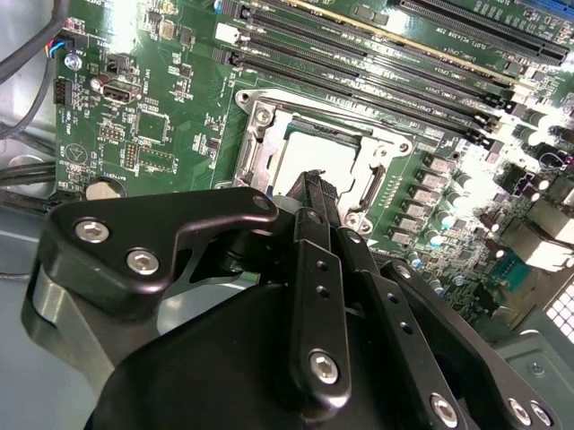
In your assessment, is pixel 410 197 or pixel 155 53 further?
pixel 410 197

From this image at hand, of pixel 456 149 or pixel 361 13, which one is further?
pixel 456 149

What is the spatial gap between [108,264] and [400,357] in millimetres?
63

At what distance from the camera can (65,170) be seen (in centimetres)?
20.6

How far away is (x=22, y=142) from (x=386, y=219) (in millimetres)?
228

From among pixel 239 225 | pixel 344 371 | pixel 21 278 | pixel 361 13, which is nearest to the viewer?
pixel 344 371

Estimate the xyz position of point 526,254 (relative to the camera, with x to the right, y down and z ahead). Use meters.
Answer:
(0.144, 0.025, 0.210)

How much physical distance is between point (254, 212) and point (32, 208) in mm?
202

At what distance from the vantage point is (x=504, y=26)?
0.166 meters

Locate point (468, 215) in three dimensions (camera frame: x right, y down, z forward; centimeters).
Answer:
(11.7, 0.2, 22.6)

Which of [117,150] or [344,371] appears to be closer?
[344,371]

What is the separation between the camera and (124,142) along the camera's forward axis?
19.9 centimetres

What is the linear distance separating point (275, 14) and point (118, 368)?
162mm

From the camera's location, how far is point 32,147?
21.0cm

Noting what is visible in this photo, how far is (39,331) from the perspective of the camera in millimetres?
76

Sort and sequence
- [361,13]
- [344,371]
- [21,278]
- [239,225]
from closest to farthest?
[344,371] → [239,225] → [361,13] → [21,278]

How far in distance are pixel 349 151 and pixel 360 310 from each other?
116 millimetres

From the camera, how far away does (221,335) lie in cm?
7.2

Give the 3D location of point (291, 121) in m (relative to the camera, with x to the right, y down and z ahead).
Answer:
(0.003, -0.049, 0.190)

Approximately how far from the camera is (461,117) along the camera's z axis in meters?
0.193

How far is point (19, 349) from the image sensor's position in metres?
0.164

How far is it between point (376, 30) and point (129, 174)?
6.11 inches

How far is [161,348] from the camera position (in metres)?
0.064
